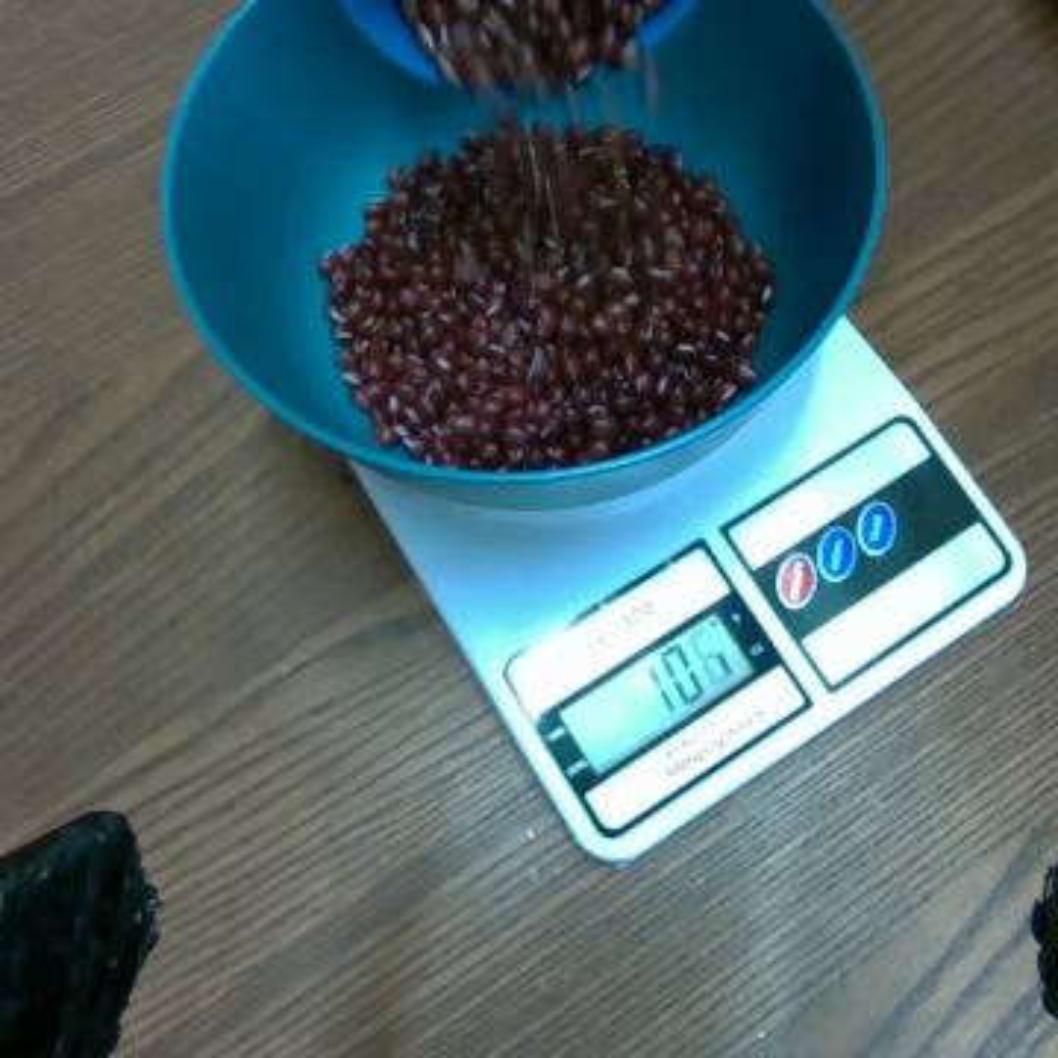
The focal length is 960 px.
Q: With col = 1 - int(2 * x / width), which index would the scale at <692, 615> get, column 1 or column 0?
A: Column 0
Q: Want the scale at <692, 615> closer to the image centre? Push it from which side, right or left?
A: Right
